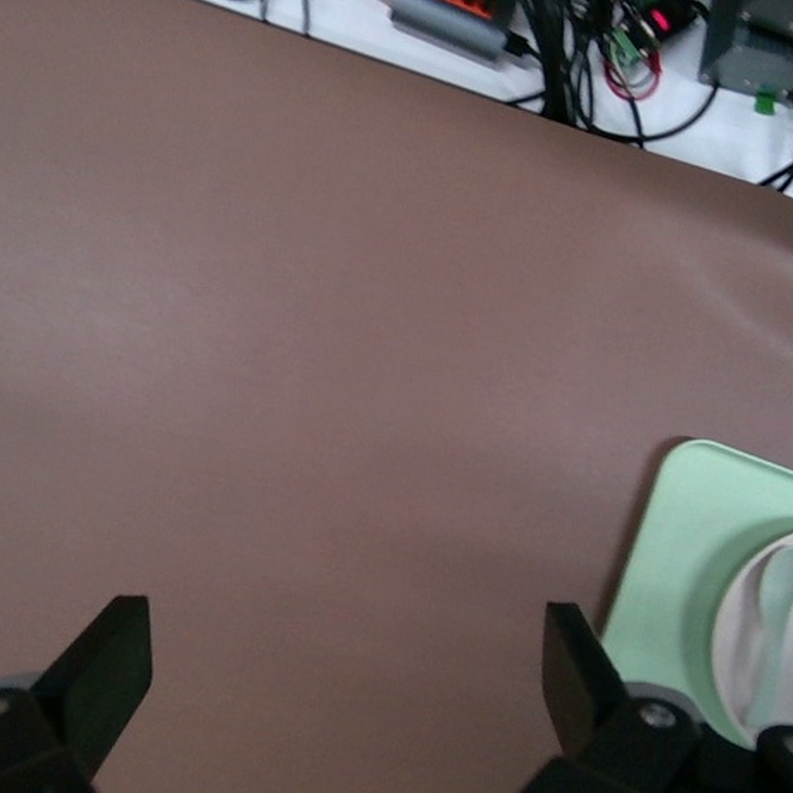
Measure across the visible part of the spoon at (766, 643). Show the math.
Physical size ≈ 14.9 cm
Opposite edges: (748, 724), (790, 546)
Apparent size = √((790 - 748)² + (724 - 546)²) = 183 px
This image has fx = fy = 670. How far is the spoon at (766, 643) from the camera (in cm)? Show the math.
Depth = focal length · physical size / apparent size = 670 · 14.9 / 183 = 54.6 cm
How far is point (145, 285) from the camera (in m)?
0.511
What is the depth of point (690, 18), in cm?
54.4
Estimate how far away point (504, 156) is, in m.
0.540
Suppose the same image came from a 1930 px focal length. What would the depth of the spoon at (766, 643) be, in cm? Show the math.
Depth = focal length · physical size / apparent size = 1930 · 14.9 / 183 = 157.1 cm
